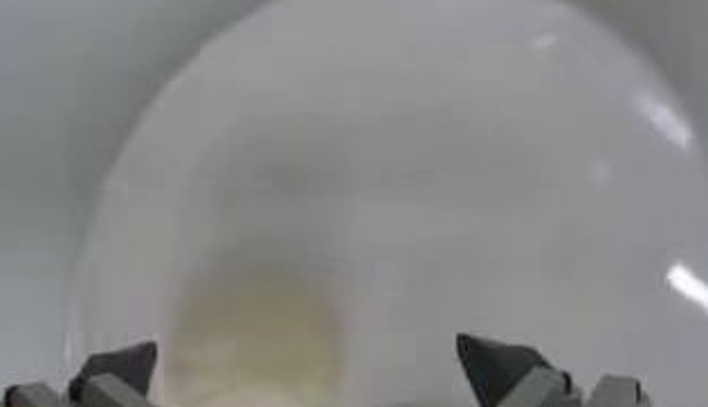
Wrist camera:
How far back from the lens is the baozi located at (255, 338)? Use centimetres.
Somewhere near 33.7 centimetres.
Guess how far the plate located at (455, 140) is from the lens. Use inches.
Its depth is about 13.9 inches.
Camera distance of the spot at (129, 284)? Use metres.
Depth: 0.317 metres.
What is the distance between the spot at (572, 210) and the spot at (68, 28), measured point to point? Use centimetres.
Roughly 25.0 centimetres.
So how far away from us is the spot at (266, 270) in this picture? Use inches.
It's roughly 13.3 inches from the lens.
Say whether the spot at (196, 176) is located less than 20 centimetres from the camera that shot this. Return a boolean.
False
